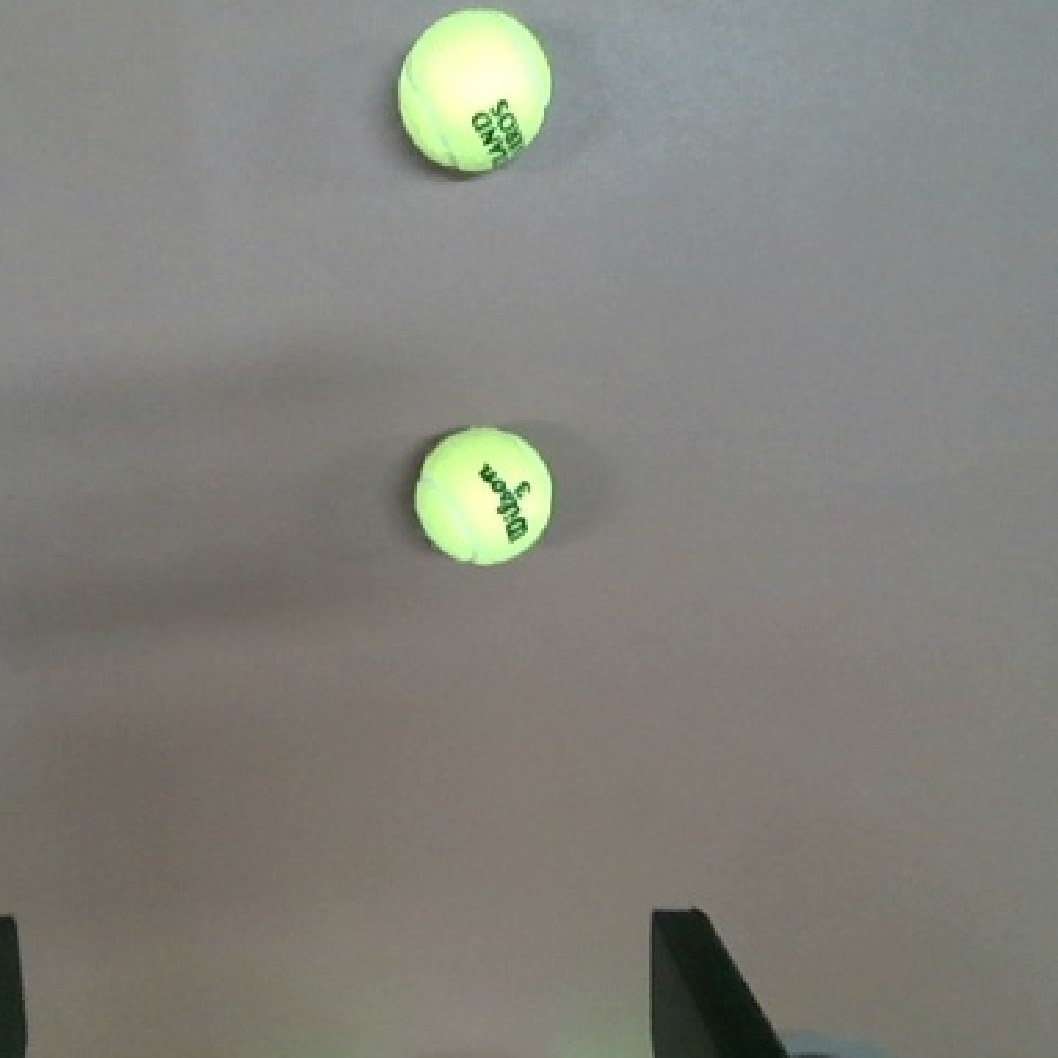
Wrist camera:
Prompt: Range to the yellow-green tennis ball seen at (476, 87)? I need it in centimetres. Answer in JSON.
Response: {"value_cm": 45.6}

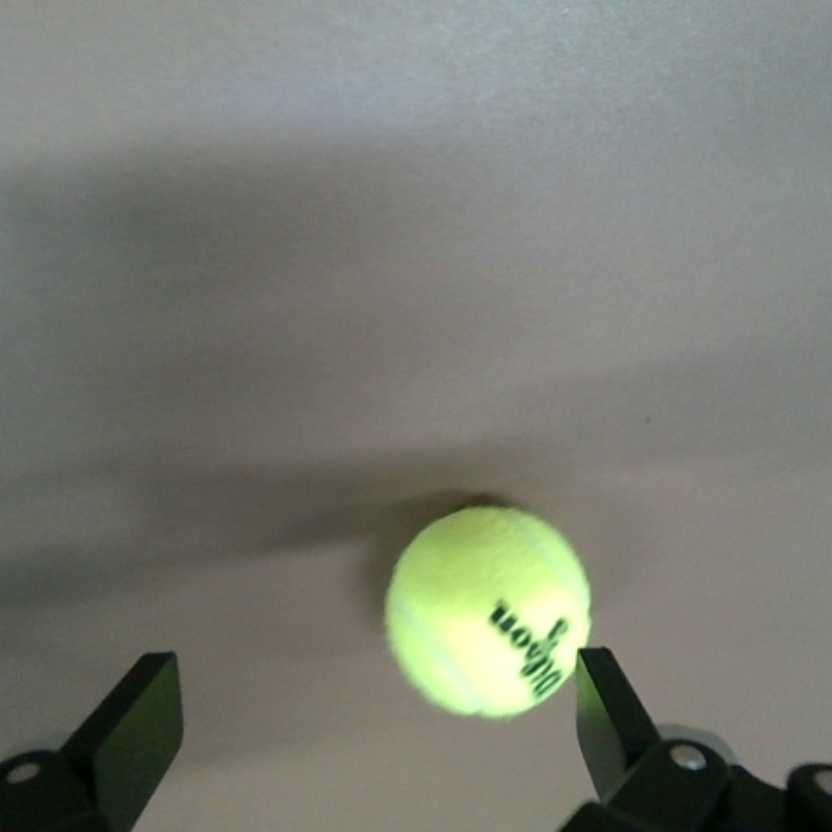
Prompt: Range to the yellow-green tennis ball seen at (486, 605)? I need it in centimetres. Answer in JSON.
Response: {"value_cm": 19.9}

